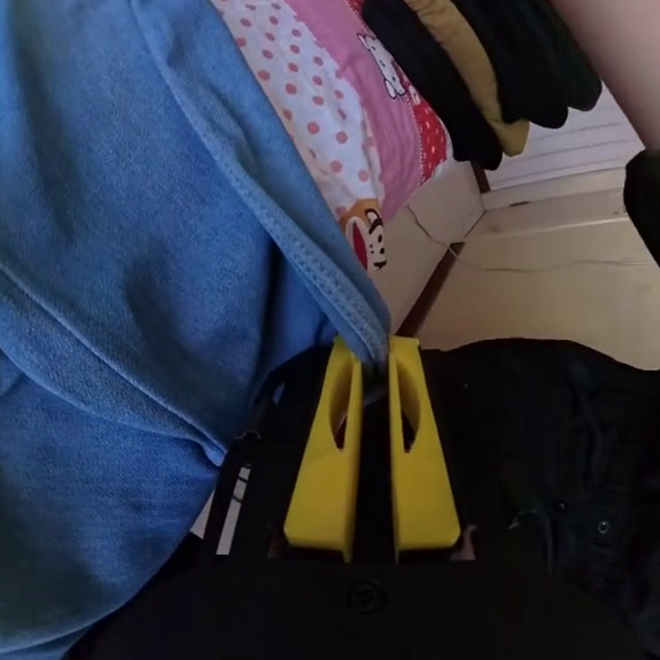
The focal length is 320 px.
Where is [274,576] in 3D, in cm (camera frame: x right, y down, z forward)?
(-1.2, 4.4, 4.8)

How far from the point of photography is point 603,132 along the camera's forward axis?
1.35m

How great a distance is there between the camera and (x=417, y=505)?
0.06 meters

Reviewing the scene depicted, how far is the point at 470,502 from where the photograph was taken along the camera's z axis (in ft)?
0.21

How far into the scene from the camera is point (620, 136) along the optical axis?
129.5 cm

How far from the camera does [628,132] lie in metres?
1.24

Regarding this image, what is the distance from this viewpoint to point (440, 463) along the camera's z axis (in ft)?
0.24

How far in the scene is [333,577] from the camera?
4.7 cm

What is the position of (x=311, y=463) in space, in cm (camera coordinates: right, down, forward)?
(-0.5, 3.3, 7.6)

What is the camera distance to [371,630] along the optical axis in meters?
0.04

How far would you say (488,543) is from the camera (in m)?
0.05

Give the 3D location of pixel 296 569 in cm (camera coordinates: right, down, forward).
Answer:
(-0.8, 4.3, 4.9)
